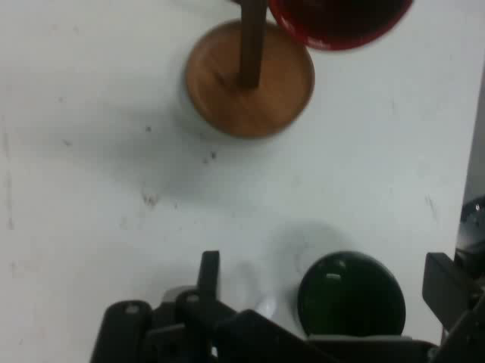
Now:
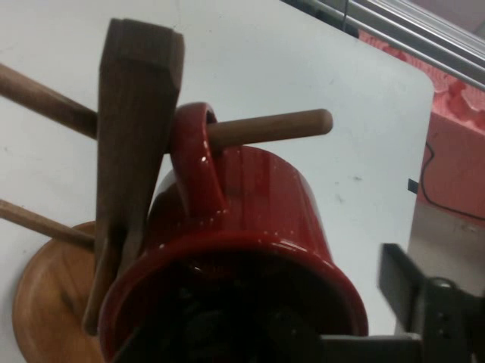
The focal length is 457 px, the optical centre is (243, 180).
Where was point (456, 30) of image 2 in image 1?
out of view
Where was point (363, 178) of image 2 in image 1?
out of view
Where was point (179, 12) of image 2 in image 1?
out of view
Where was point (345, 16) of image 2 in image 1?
out of view
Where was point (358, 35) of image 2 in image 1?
out of view
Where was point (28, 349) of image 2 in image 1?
[202, 109]
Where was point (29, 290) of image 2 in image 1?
[192, 73]
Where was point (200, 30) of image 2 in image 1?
out of view
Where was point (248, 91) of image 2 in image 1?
out of view
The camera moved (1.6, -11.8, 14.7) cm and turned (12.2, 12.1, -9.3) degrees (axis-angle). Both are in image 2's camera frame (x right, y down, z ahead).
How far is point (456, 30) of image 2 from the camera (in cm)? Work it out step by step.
Match in image 1: out of view, so can't triangulate
Depth by eye ≈ 89.4 cm
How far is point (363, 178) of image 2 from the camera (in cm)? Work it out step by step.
Match in image 1: out of view, so can't triangulate
Depth by eye ≈ 55.5 cm
